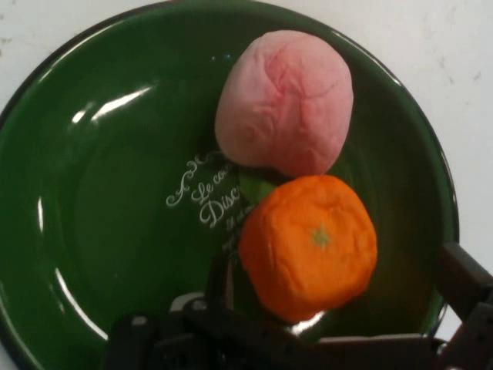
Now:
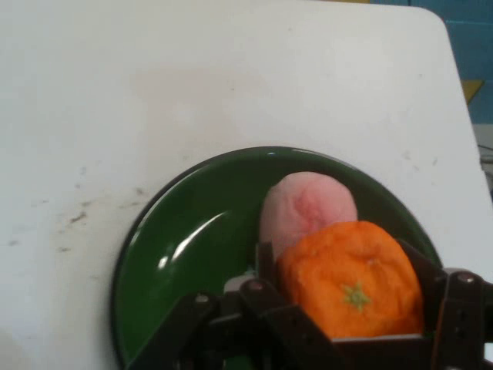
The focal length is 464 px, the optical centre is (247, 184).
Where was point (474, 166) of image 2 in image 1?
out of view
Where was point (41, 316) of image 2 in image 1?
out of view
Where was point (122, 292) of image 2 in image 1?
[3, 146]
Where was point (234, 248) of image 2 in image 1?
[181, 129]
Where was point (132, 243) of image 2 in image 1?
[31, 86]
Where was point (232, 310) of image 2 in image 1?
on the gripper
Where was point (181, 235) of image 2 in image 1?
[111, 97]
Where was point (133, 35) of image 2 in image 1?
out of view
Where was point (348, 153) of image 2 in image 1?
[358, 39]
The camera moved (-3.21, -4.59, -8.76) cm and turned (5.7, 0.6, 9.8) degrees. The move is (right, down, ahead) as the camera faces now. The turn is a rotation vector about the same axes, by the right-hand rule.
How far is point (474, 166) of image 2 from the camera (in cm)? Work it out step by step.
In image 1: out of view, so can't triangulate
Depth by eye ~ 39.8 cm
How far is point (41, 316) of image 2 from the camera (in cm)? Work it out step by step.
In image 1: out of view, so can't triangulate
Depth by eye ~ 31.7 cm
